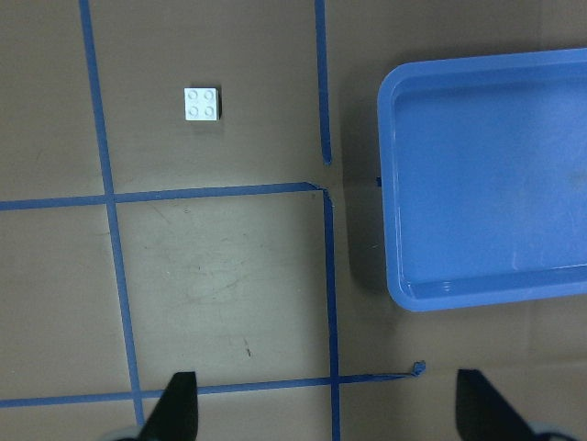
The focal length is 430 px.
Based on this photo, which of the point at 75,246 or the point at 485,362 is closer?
the point at 75,246

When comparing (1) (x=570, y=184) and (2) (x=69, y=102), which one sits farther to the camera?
(1) (x=570, y=184)

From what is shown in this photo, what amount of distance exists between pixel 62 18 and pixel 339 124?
1.005 feet

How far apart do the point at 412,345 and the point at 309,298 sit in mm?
141

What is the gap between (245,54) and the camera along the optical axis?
449 millimetres

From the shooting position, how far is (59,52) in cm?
44.1

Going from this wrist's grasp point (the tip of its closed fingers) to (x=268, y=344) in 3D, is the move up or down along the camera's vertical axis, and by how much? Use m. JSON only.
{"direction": "down", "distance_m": 0.090}

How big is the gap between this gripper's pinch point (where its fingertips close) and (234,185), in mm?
339

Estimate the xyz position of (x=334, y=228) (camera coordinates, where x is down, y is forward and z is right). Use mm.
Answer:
(7, 487, 44)

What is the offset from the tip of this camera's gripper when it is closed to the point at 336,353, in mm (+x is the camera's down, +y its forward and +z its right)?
(101, 356, 36)

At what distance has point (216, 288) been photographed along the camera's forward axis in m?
0.495

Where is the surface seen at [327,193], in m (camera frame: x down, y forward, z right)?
(-0.033, 0.480, 0.036)

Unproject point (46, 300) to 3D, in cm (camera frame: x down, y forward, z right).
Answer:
(9.1, 49.0, -28.8)

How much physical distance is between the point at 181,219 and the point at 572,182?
0.449 m

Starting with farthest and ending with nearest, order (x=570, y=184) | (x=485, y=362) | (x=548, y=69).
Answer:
(x=485, y=362)
(x=570, y=184)
(x=548, y=69)

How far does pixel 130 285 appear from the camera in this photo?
1.609ft

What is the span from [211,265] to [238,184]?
0.328 ft

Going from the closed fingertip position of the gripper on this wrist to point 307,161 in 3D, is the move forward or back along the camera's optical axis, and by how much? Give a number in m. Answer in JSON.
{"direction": "forward", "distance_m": 0.312}

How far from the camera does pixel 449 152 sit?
0.475 m

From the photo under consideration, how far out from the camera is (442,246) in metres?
0.496

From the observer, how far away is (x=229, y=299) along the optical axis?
19.62 inches

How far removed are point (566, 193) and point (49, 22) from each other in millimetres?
593

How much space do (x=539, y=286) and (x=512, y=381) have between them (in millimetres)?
139

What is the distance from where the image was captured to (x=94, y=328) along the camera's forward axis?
498 millimetres

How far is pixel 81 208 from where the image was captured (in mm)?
472

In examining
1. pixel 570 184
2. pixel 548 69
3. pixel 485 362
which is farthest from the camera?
pixel 485 362

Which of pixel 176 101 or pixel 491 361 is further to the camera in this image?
pixel 491 361
